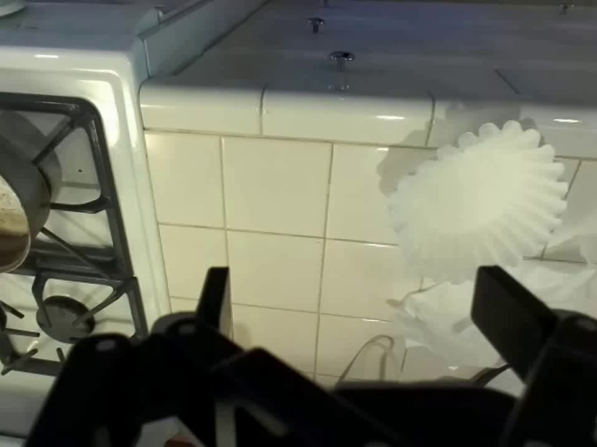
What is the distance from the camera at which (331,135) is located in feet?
1.408

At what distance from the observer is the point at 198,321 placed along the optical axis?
11.9 centimetres

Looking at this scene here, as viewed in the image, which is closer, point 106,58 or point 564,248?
point 106,58

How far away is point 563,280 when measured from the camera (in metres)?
0.480

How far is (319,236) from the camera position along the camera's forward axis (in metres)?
0.494

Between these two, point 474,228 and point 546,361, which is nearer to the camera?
point 546,361

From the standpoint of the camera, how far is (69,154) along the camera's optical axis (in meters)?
0.460

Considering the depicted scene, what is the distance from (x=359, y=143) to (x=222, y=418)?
362mm

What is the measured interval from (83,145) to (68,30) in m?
0.111

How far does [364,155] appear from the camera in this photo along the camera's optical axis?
437mm

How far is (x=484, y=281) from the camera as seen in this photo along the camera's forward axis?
0.516 ft

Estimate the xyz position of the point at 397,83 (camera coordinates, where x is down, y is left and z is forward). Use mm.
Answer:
(-138, -96, 456)

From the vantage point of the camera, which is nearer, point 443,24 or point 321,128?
point 321,128

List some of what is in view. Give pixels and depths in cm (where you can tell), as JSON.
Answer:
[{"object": "crumpled whitish translucent wrapper", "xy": [463, 316]}, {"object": "white fluted coffee filter", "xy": [479, 202], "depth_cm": 42.0}]

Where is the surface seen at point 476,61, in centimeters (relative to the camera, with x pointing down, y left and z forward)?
(-18.2, -19.8, 52.6)

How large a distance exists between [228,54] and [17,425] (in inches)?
28.41

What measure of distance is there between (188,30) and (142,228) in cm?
22.6

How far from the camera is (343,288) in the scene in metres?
0.530
